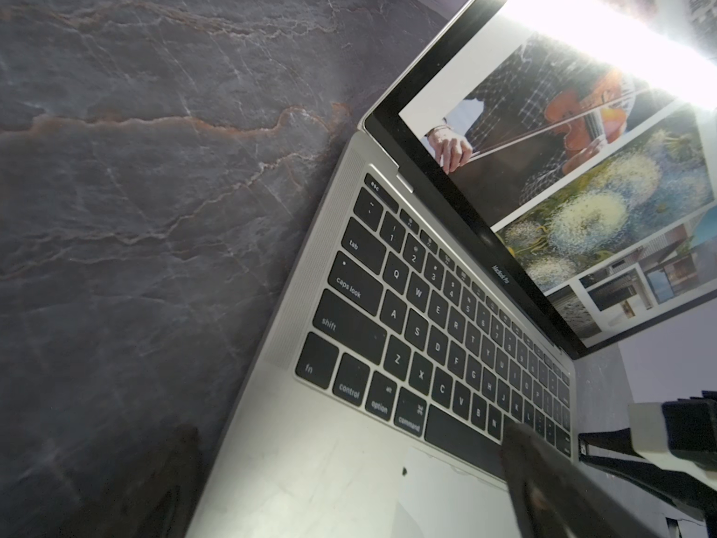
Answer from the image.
When pixel (243, 161) and pixel (127, 422) are compared by camera distance, the farther is pixel (243, 161).
Measured from the camera, pixel (681, 377) is 481 millimetres away.
The camera's distance to pixel (508, 58) is greater than its distance to pixel (528, 531) by 71 millimetres.
Measured in 3D, the distance from pixel (140, 357) to pixel (127, 422) is 17 millimetres.
The distance from the camera to pixel (9, 418) comes out to 72 millimetres.
Pixel (140, 357) lies at roughly 91 millimetres from the camera.
The segment joining pixel (681, 377) and pixel (528, 531) has a length of 587 millimetres.
